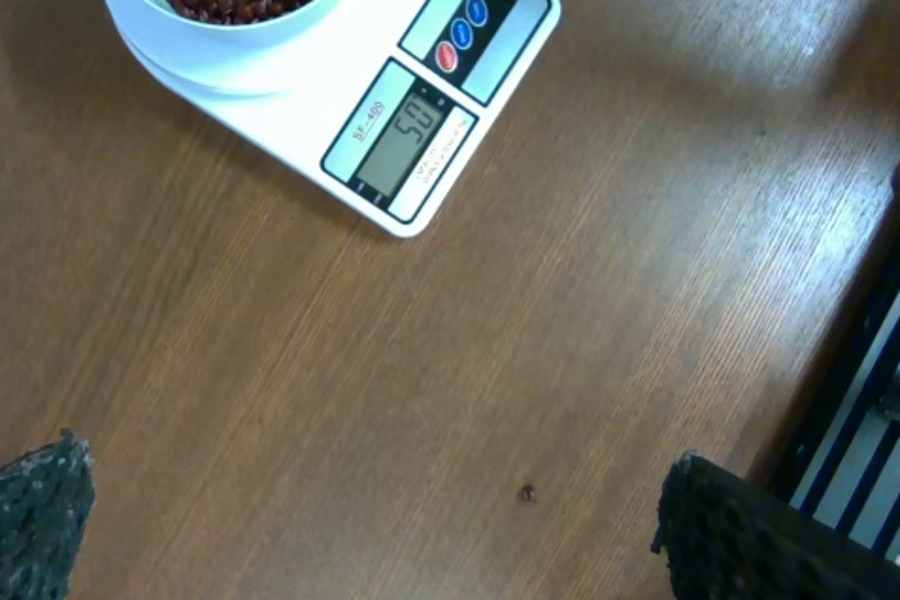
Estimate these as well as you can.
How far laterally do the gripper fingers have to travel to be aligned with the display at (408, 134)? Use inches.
right by 0.5 in

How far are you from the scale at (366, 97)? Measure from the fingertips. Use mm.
roughly 246 mm

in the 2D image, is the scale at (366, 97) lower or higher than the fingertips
higher

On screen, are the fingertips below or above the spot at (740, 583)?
above

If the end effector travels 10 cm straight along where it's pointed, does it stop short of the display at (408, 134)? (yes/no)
yes

